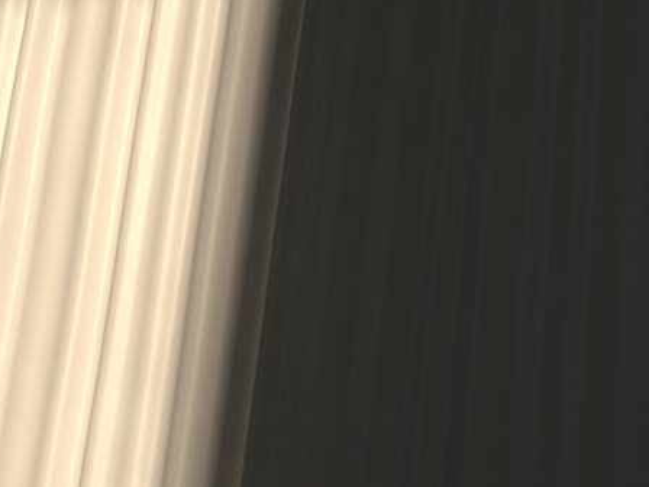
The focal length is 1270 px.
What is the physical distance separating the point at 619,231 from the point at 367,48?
1331mm

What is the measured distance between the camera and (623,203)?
191 inches

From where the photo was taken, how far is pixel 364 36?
549cm

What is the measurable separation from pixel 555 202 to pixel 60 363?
2108mm

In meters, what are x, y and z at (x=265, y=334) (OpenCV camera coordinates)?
(-0.23, 0.35, 5.02)

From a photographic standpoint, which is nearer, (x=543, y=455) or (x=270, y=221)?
(x=543, y=455)

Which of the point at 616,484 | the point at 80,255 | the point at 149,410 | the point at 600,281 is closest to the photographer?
the point at 616,484

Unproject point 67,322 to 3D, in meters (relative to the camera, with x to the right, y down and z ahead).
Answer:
(-1.10, 0.33, 5.40)

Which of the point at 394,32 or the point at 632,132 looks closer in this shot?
the point at 632,132

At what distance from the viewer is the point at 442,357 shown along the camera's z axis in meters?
4.82

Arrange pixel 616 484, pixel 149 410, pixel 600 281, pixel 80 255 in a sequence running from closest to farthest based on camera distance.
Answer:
pixel 616 484 < pixel 600 281 < pixel 149 410 < pixel 80 255

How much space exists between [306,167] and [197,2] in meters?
0.99

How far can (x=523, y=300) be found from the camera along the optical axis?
4.82 m

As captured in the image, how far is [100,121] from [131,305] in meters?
0.89

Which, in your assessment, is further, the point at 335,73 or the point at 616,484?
the point at 335,73

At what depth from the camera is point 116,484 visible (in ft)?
16.6

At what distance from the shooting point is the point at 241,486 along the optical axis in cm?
482

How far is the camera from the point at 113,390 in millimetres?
5225

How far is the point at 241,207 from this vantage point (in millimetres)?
5378

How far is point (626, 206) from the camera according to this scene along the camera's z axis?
4845 mm

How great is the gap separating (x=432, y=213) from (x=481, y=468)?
101 centimetres

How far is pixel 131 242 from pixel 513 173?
160cm

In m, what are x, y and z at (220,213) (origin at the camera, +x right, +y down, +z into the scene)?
(-0.43, -0.12, 5.34)
